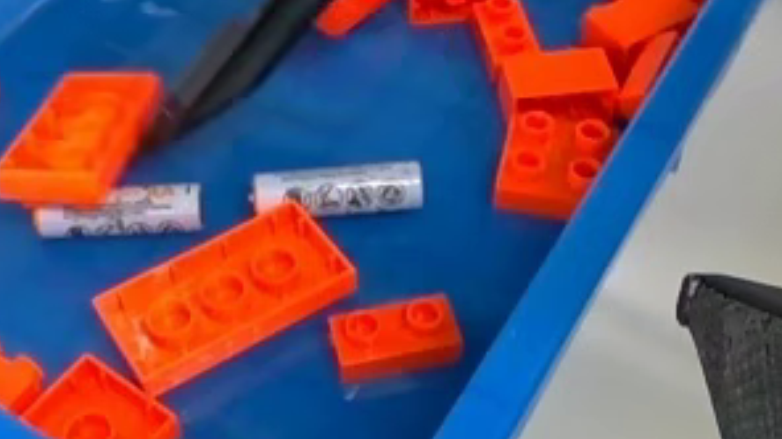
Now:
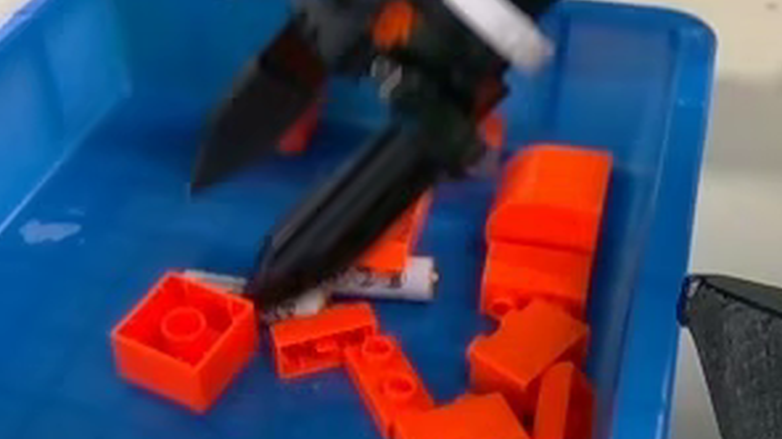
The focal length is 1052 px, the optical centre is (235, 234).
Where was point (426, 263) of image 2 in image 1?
out of view
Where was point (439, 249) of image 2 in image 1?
out of view
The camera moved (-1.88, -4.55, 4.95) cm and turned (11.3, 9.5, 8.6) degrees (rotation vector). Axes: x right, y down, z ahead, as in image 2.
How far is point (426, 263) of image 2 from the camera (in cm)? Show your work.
In image 1: out of view, so can't triangulate
Estimated depth ≈ 31.3 cm
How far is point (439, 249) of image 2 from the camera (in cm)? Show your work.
In image 1: out of view, so can't triangulate
Estimated depth ≈ 33.3 cm
